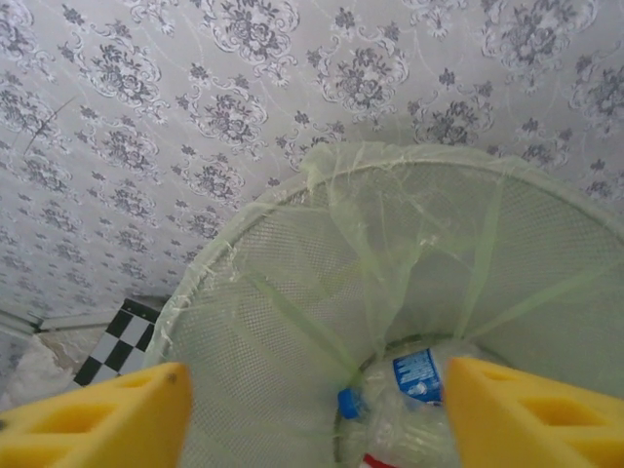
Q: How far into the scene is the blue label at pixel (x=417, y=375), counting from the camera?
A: 37.2 cm
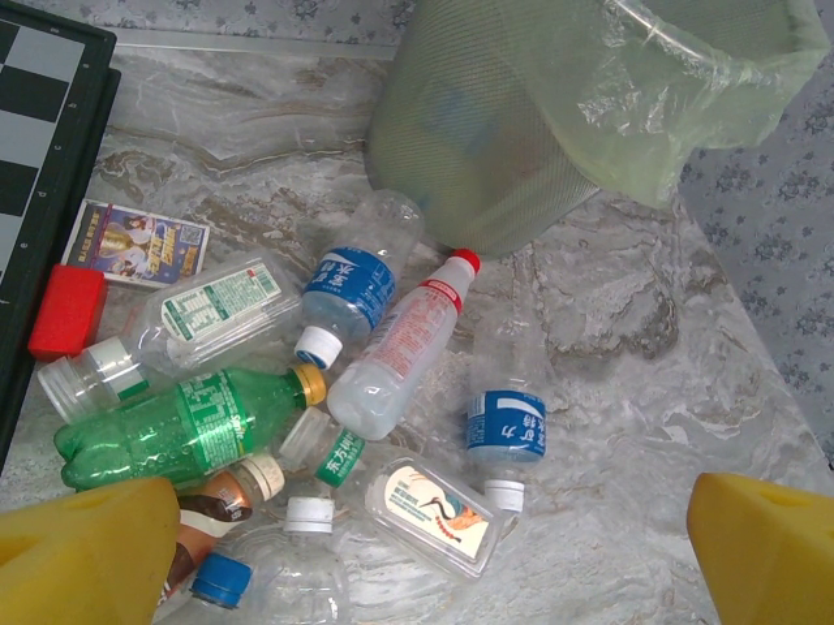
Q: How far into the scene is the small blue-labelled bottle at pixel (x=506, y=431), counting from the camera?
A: 39.3 cm
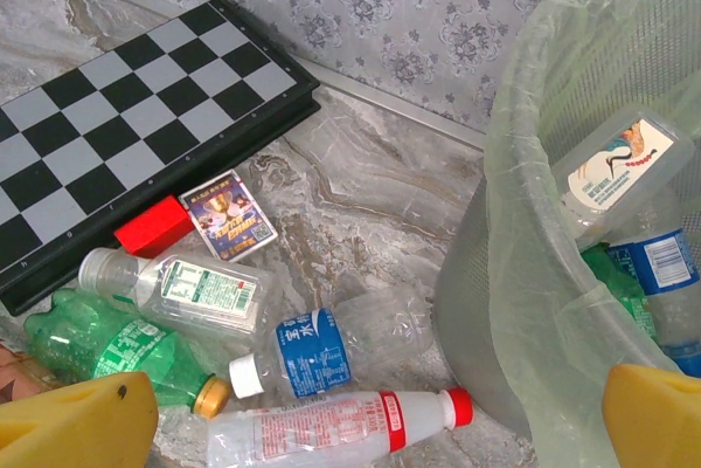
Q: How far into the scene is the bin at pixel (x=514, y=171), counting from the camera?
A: 17.4 cm
